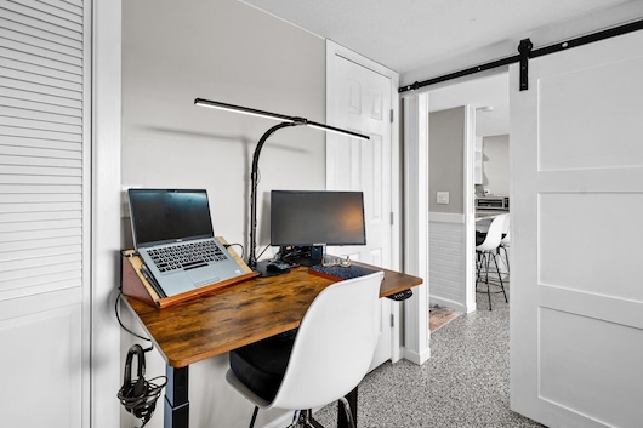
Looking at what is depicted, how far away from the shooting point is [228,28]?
1590 millimetres

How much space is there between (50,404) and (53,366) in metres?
0.13

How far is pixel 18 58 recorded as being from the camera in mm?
1026

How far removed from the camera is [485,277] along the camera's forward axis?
4.94 metres

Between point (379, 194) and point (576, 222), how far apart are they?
1167mm

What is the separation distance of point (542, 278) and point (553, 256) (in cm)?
14

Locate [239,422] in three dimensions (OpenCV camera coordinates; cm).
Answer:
(-42, 106, 171)

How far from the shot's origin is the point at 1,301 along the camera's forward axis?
1033mm

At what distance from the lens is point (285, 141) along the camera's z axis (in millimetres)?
1882

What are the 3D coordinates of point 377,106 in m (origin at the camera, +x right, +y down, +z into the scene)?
(0.42, -0.83, 2.52)

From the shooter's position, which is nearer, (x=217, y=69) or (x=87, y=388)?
(x=87, y=388)

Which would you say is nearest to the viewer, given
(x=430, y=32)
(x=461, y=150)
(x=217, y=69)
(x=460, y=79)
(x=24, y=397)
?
(x=24, y=397)

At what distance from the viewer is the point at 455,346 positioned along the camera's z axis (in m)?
3.03

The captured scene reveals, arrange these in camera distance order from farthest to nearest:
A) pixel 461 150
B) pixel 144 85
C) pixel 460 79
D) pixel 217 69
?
pixel 461 150, pixel 460 79, pixel 217 69, pixel 144 85

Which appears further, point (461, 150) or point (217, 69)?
point (461, 150)

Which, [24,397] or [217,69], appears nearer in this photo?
[24,397]

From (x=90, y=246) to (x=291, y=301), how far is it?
80 centimetres

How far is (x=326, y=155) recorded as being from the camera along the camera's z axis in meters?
2.12

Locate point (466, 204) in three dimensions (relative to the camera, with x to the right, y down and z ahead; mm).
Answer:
(1609, -119, 3826)

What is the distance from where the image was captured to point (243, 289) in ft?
4.31

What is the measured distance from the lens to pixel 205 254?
1348mm

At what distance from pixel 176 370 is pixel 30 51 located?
117cm

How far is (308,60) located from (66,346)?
1.85 metres
